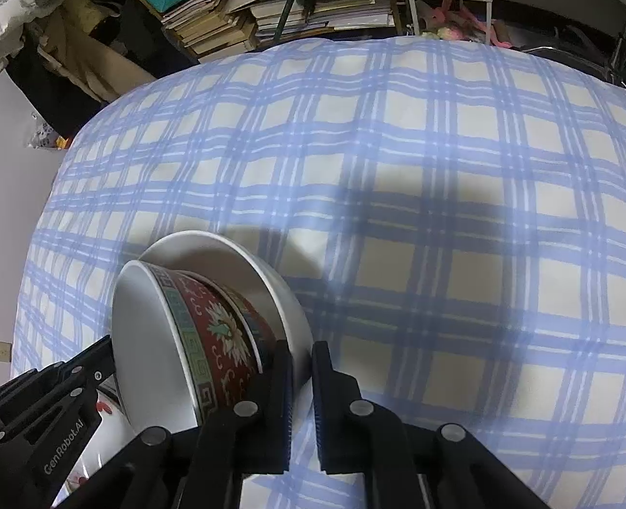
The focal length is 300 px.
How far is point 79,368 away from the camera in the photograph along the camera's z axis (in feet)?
0.38

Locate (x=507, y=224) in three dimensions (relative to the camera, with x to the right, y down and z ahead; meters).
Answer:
(0.107, -0.018, 0.139)

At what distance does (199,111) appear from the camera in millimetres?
244

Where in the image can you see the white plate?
[269, 286]

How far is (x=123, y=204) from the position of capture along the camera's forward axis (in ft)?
0.80

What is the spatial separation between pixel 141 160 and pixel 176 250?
17.0 cm

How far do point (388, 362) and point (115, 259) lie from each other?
23.3 centimetres

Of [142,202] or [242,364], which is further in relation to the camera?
[142,202]

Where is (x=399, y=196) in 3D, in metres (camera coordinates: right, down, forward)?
(0.050, -0.033, 0.165)

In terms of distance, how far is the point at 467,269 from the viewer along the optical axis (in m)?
0.14

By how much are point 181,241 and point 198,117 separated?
0.16 meters

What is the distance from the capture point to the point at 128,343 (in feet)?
0.47

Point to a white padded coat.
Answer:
(3,6)

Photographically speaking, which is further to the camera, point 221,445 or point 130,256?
point 130,256

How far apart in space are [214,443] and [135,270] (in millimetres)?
104

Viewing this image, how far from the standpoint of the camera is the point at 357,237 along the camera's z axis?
164 mm

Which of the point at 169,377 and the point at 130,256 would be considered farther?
the point at 130,256

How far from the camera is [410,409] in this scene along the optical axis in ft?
0.42

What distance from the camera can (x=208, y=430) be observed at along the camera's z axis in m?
0.06
